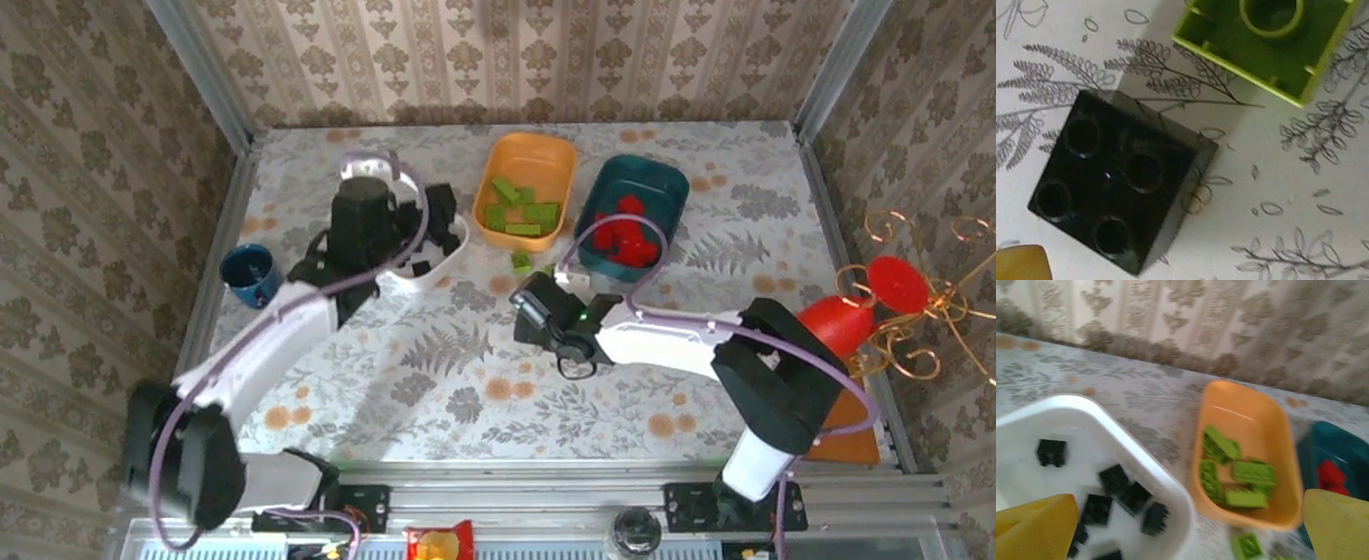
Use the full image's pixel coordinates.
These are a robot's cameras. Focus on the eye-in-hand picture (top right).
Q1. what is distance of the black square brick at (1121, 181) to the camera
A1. 113 mm

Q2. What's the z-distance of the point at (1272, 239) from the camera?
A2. 125 mm

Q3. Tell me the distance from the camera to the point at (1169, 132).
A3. 113 mm

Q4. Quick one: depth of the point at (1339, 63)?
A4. 116 mm

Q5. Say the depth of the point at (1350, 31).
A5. 115 mm

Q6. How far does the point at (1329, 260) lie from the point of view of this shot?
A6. 120 mm

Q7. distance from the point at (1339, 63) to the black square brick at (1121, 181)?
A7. 58 mm

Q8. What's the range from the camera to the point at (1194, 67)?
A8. 128 mm

